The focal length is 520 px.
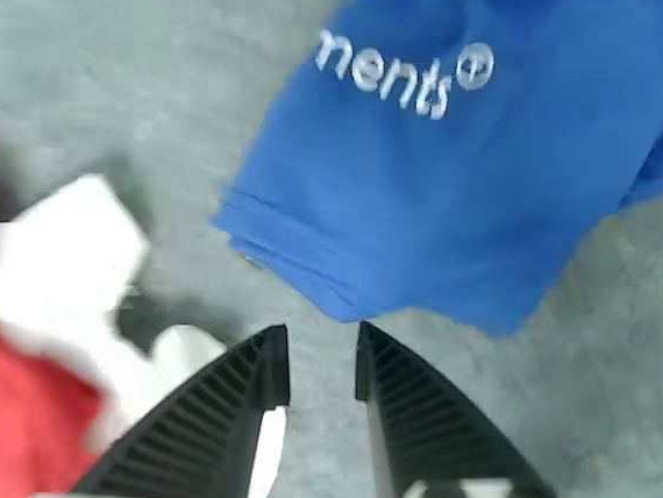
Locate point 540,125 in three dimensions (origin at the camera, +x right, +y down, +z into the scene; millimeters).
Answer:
(74, -44, 190)

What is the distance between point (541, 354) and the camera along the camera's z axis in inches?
8.94

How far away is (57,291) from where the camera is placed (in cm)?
20.4

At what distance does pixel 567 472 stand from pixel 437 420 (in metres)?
0.174

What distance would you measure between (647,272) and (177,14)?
0.223 meters

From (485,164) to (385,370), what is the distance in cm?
10.6

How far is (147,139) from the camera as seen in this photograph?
0.755ft

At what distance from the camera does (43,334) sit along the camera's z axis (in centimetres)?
20.3

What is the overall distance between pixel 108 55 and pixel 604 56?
7.75 inches

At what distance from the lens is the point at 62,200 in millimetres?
208

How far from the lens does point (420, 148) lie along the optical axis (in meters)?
0.194

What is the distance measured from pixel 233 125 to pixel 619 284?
17.5cm

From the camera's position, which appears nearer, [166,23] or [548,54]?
[548,54]

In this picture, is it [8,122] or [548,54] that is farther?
[8,122]

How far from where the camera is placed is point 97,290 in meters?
0.209

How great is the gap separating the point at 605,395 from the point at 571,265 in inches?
2.28

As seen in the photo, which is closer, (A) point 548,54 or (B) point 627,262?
(A) point 548,54

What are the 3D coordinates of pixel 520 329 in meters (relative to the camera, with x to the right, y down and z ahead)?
(0.080, 0.034, 0.226)

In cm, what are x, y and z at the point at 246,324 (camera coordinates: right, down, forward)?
(-3.9, 3.4, 23.7)

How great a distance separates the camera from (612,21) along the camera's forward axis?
185mm

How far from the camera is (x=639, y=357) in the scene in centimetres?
22.4
